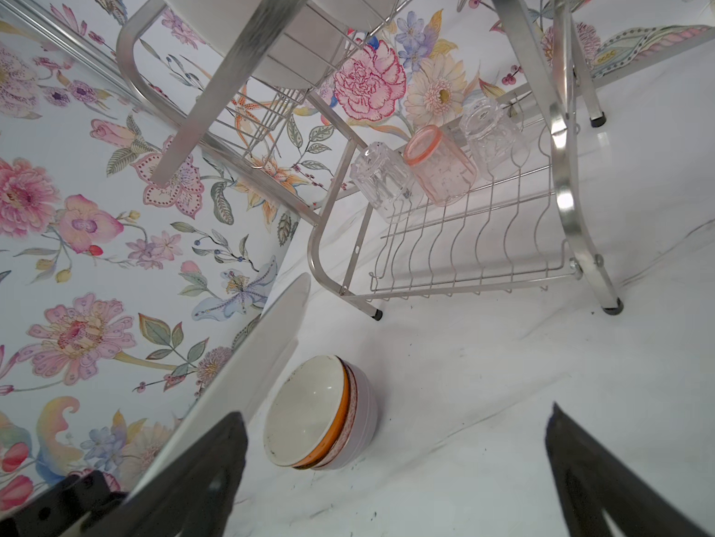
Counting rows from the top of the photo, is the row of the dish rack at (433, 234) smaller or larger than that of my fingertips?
smaller
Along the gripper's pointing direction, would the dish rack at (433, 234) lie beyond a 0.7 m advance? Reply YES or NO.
NO
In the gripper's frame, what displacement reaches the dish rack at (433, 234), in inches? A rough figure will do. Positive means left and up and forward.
-3, -4, 15
